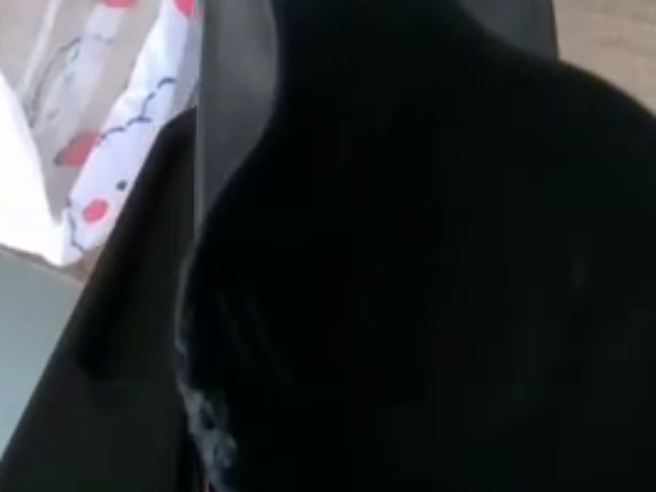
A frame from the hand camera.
[request] The surface at 178,3 — depth?
A. 0.231 m
B. 0.139 m
C. 0.384 m
D. 0.638 m
[reply] C
[request] Estimate depth: the surface at 593,28.
A. 1.115 m
B. 0.368 m
C. 0.641 m
D. 0.212 m
[reply] B
[request] Can you measure the surface at 30,230 to the surface at 654,87?
A. 0.181 m
B. 0.295 m
[reply] B
[request] Please identify which of the surface at 30,230 and the surface at 79,3 is nearest the camera.
A. the surface at 79,3
B. the surface at 30,230
[reply] B
[request] Give me the depth of the surface at 654,87.
A. 0.074 m
B. 0.034 m
C. 0.354 m
D. 0.162 m
[reply] C
